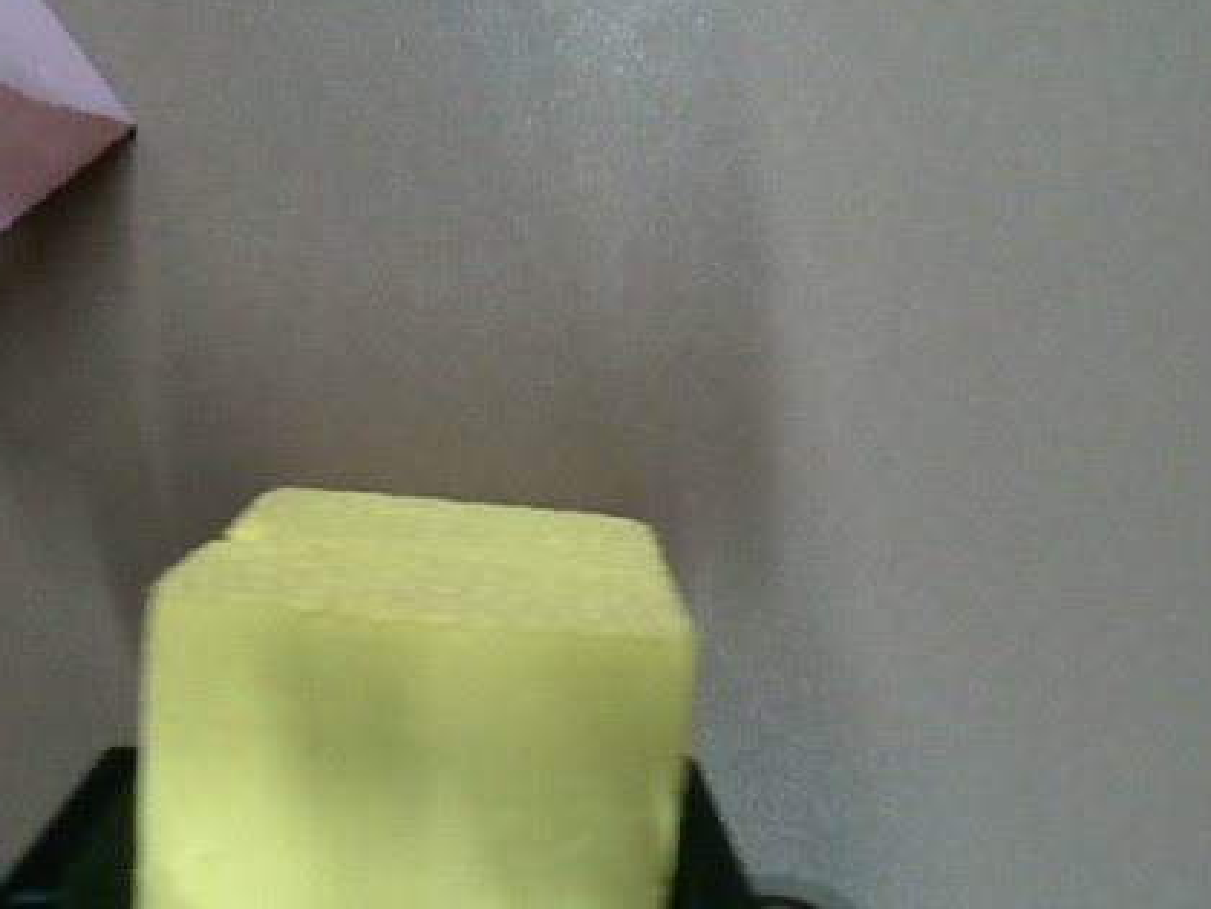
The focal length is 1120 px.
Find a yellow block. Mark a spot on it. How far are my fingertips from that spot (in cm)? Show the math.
Where the fingertips would meet: pixel (400, 836), depth ~ 16.4 cm
Yellow block: pixel (413, 734), depth ~ 12.0 cm
Forward = object depth - fingertip depth = 12.0 - 16.4 = -4.4 cm
Right of the fingertips ~ 0.4 cm
Down from the fingertips ~ -2.8 cm
Distance = sqrt(forward**2 + right**2 + down**2) = sqrt((-4.4)**2 + 0.4**2 + (-2.8)**2) = 5.2 cm
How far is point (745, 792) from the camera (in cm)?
18.0
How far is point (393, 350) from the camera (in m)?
0.173
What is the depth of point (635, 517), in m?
0.175
